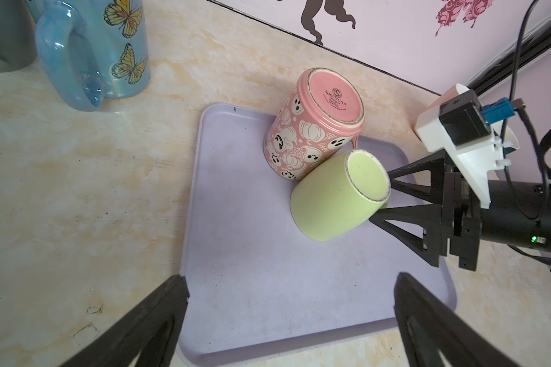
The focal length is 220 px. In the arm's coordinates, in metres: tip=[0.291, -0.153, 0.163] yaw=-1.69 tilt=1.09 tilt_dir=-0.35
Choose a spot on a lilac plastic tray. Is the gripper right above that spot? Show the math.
Lilac plastic tray: pixel (243, 281)
Going straight down, the gripper lands at: (226, 301)
Error right in the image ~ 0.014 m
Error up in the image ~ 0.017 m
Image right, in the arm's axes = (cos(yaw), sin(yaw)) = (cos(-1.69), sin(-1.69)) = (-0.119, -0.993)
Image up, in the arm's axes = (-sin(yaw), cos(yaw)) = (0.993, -0.119)
Move = error right * image right + error up * image up = 0.014 * (-0.119, -0.993) + 0.017 * (0.993, -0.119) = (0.015, -0.016) m
New position = tip + move = (0.291, -0.153) + (0.015, -0.016) = (0.306, -0.169) m
Distance to move = sqrt(0.015**2 + (-0.016)**2) = 0.022 m
Lined up (within 0.02 m)? 0.022 >= 0.02, so no
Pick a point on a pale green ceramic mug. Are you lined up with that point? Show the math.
Pale green ceramic mug: pixel (337, 197)
Going straight down, the gripper lands at: (226, 301)
Error right in the image ~ 0.083 m
Error up in the image ~ 0.084 m
Image right, in the arm's axes = (cos(yaw), sin(yaw)) = (cos(-1.69), sin(-1.69)) = (-0.119, -0.993)
Image up, in the arm's axes = (-sin(yaw), cos(yaw)) = (0.993, -0.119)
Move = error right * image right + error up * image up = 0.083 * (-0.119, -0.993) + 0.084 * (0.993, -0.119) = (0.074, -0.092) m
New position = tip + move = (0.291, -0.153) + (0.074, -0.092) = (0.365, -0.245) m
Distance to move = sqrt(0.074**2 + (-0.092)**2) = 0.118 m
Lined up (within 0.02 m)? 0.118 >= 0.02, so no
